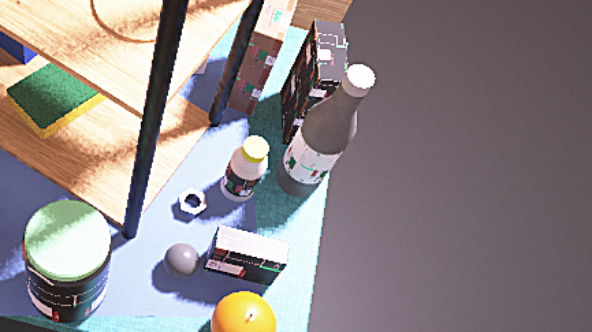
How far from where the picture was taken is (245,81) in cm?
90.2

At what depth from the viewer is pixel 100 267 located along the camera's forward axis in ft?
2.165

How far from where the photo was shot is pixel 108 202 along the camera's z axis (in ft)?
2.715

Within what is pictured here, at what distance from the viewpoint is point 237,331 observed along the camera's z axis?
744 mm

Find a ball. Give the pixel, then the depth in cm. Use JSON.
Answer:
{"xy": [181, 261], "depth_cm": 78.7}

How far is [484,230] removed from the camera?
1736 mm

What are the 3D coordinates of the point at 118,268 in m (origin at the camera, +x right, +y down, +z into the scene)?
(-0.211, 0.122, 0.802)

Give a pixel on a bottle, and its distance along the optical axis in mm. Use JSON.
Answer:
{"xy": [245, 170], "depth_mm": 826}

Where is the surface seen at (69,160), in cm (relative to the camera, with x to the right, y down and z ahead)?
(-28.3, -0.7, 83.9)

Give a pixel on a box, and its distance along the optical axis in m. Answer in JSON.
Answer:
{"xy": [246, 256], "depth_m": 0.779}

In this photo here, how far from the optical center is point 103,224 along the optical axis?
2.179 ft

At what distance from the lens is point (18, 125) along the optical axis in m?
0.841

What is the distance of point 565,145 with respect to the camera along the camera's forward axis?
194.1cm

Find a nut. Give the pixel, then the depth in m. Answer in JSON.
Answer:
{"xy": [194, 197], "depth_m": 0.867}
